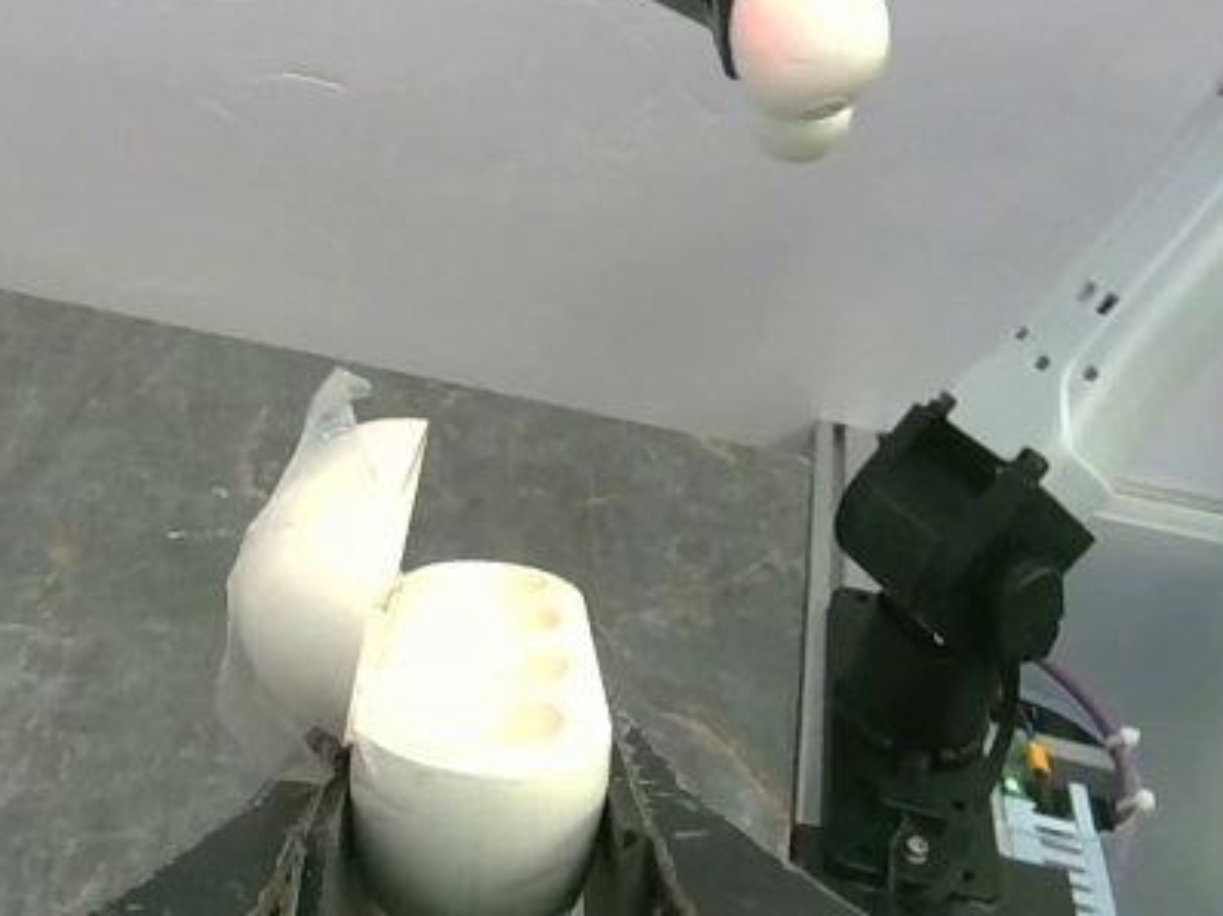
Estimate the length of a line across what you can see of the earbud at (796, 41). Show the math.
Real size ~ 1.6 cm
Edges: (732, 9), (869, 78)
Size in pixels = sqrt((869 - 732)**2 + (78 - 9)**2) = 153 px
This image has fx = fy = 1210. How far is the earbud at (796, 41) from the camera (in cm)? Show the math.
Depth = focal length * real size / size in pixels = 1210 * 1.6 / 153 = 12.7 cm
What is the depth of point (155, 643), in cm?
55.0
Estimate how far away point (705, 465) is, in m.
0.743
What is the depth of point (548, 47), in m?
0.713
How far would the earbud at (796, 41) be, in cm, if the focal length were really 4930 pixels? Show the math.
Depth = focal length * real size / size in pixels = 4930 * 1.6 / 153 = 51.6 cm
